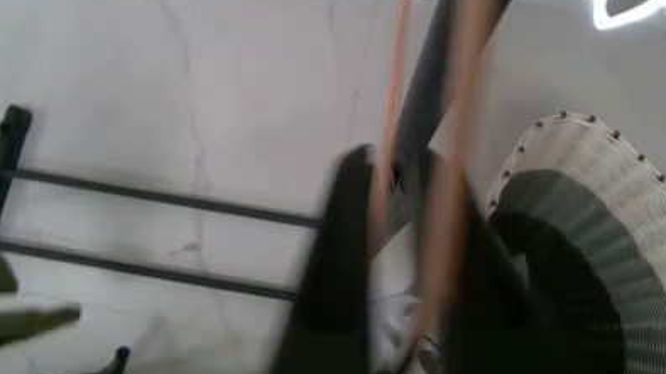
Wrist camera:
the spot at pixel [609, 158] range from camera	700 mm
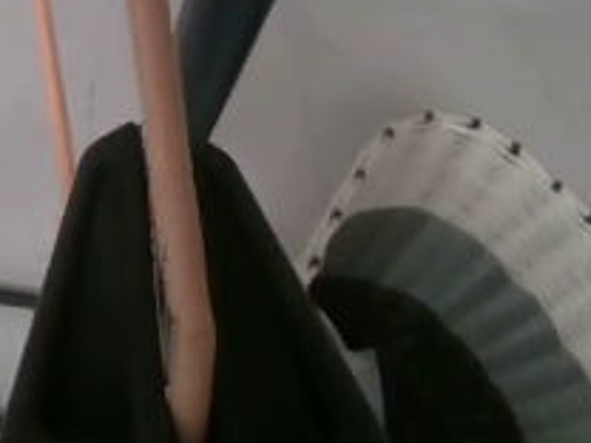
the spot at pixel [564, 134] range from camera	1269 mm
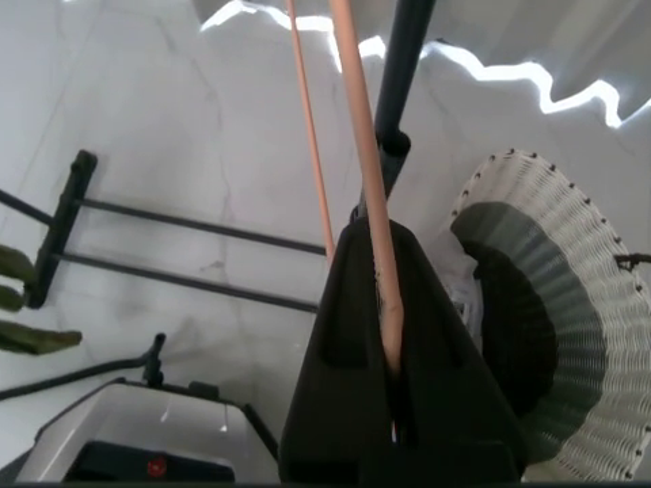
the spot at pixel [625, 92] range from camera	1134 mm
